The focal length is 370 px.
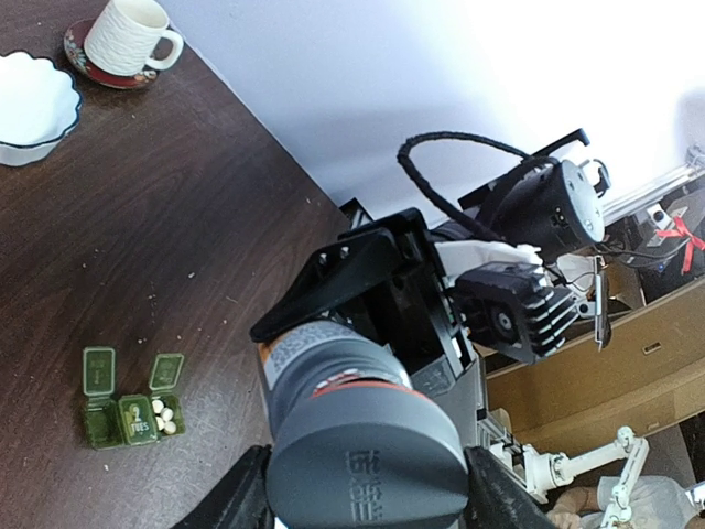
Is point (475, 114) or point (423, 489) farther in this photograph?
point (475, 114)

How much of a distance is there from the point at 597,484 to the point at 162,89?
1382 mm

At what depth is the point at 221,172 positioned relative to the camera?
0.495 m

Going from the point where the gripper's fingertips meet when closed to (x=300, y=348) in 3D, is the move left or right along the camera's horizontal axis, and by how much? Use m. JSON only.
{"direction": "left", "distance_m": 0.023}

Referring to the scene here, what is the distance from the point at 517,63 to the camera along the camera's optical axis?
21.82 inches

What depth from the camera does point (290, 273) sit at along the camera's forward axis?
52.3 cm

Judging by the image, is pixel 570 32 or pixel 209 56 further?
pixel 209 56

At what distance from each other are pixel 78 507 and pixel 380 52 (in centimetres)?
74.5

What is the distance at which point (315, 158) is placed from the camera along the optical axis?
2.377 ft

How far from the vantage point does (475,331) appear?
0.162 m

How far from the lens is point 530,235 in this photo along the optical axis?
0.690ft

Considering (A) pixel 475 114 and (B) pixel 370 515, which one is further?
(A) pixel 475 114

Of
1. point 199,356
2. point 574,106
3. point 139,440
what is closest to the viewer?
point 139,440

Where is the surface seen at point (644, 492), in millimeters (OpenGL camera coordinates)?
(764, -585, -682)

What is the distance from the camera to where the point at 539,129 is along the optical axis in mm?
620

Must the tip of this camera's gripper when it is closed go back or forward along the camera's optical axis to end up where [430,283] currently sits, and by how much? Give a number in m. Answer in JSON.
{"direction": "forward", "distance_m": 0.099}

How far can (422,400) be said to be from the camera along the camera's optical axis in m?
0.088

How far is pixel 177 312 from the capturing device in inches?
13.80

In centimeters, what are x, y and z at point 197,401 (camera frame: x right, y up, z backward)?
(-16.0, -12.3, -32.3)

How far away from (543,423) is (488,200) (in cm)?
279.1

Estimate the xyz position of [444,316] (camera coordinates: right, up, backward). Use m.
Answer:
(0.044, -0.022, -0.196)

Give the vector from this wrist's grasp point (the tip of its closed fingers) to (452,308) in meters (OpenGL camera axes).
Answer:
(0.049, 0.035, -0.109)

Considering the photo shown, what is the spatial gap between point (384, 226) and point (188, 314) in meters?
0.262

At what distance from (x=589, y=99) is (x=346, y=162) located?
505 millimetres

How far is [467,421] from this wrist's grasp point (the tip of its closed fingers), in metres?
0.760

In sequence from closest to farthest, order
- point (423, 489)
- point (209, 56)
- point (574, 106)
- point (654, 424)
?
point (423, 489) < point (574, 106) < point (209, 56) < point (654, 424)

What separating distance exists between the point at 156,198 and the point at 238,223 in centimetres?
12.2
